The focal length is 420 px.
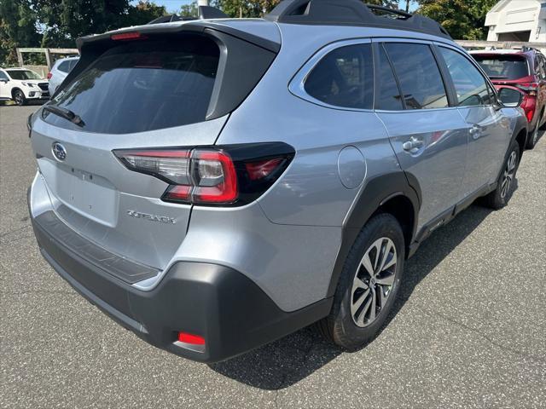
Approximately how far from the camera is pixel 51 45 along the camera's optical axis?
30.1 m

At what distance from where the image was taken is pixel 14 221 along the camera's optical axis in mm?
4277

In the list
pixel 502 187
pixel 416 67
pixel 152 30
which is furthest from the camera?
pixel 502 187

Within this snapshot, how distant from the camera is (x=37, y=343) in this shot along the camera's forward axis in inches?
96.7

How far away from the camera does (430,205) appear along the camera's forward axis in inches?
112

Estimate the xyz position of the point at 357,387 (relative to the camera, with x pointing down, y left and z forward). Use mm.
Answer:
(941, -437, 2143)

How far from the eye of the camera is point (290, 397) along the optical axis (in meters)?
2.08

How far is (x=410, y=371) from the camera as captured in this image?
225 centimetres

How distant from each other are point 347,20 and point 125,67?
49.0 inches

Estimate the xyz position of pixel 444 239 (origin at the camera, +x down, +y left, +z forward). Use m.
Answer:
(0.33, -1.60, 3.88)

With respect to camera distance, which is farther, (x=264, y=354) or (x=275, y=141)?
(x=264, y=354)

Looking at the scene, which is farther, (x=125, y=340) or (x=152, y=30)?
(x=125, y=340)

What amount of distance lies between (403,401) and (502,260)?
201 centimetres

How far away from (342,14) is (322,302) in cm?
161

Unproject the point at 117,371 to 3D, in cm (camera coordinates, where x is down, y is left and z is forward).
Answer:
(90, 84, 225)

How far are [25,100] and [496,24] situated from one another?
2780cm

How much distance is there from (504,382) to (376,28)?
2.10 meters

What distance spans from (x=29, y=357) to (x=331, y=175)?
197 centimetres

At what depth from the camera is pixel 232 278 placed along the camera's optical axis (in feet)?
5.11

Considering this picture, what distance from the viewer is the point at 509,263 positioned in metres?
3.45

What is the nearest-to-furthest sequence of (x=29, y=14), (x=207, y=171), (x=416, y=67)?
(x=207, y=171), (x=416, y=67), (x=29, y=14)

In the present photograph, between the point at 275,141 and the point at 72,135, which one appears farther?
the point at 72,135

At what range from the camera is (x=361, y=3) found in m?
2.52
